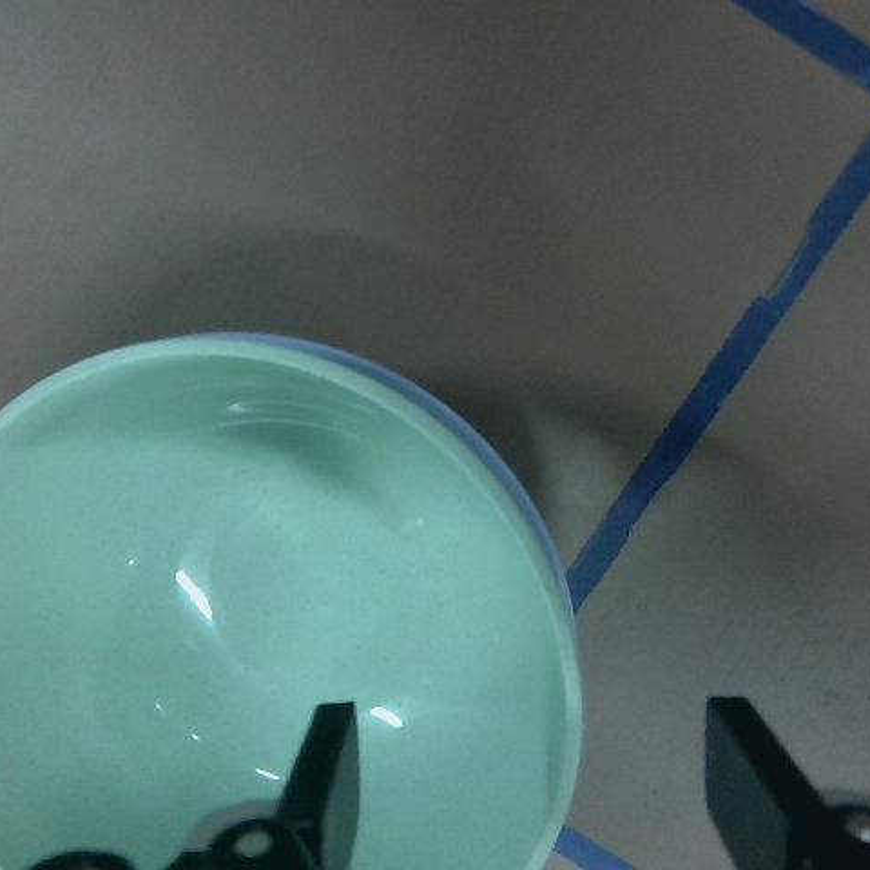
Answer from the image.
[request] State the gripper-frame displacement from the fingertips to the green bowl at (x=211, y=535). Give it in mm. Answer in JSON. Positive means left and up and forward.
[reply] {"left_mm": 87, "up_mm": 19, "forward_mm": 88}
